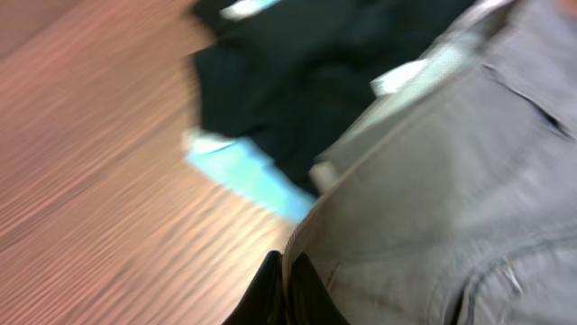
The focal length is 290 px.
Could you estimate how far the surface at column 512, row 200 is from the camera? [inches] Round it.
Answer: Around 9 in.
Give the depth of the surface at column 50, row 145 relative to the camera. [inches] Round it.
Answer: Around 11 in.
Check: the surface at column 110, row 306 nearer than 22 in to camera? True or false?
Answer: True.
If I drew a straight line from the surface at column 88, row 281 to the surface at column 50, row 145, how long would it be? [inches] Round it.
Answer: Around 5 in.
